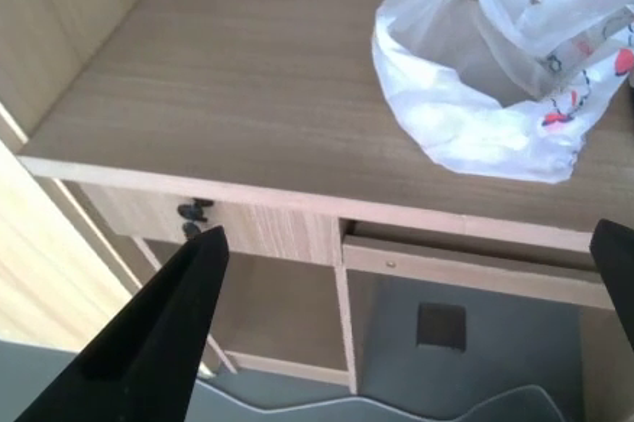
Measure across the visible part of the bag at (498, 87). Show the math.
Real size: about 22.6 cm
Endpoints: (382, 87), (618, 87)
Size in the image = 618 - 382 = 236 px
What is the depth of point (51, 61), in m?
0.50
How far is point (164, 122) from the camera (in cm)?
49.5
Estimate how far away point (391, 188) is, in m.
0.45
